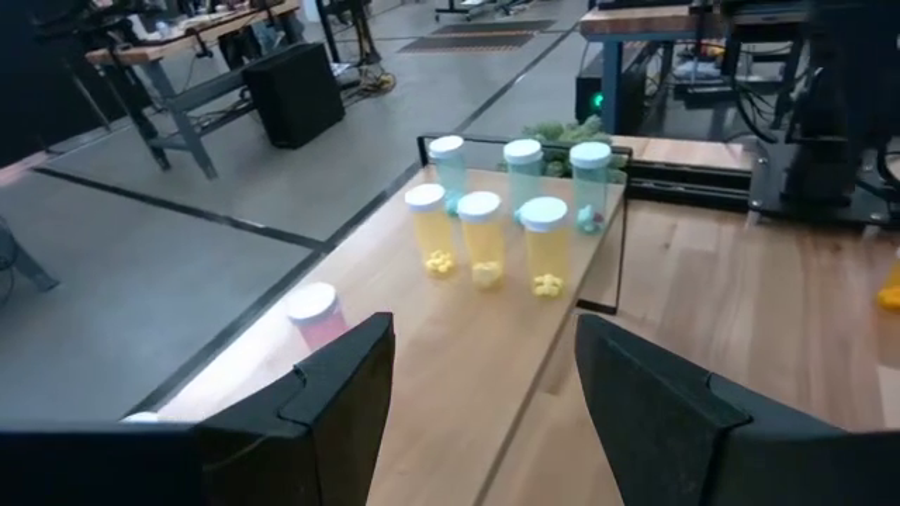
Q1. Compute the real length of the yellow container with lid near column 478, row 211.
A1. roughly 0.065 m

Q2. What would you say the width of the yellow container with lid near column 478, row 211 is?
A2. roughly 0.023 m

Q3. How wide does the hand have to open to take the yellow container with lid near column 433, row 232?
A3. roughly 0.025 m

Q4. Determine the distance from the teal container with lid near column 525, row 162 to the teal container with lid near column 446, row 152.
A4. roughly 0.063 m

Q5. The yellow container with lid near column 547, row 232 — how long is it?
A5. roughly 0.065 m

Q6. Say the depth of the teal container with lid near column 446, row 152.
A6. roughly 0.350 m

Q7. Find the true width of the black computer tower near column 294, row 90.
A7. roughly 0.596 m

